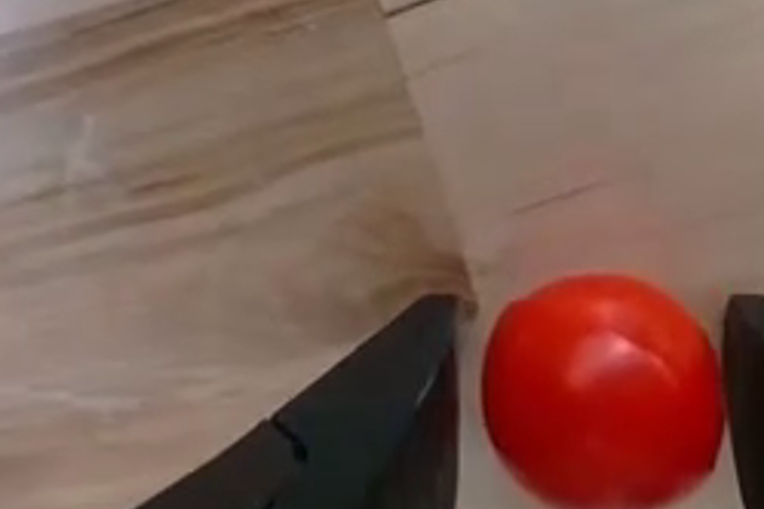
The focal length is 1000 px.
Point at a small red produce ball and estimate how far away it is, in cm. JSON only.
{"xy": [605, 381], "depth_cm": 10.0}
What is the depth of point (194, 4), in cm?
9.9
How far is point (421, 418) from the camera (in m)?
0.078
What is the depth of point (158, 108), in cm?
10.3
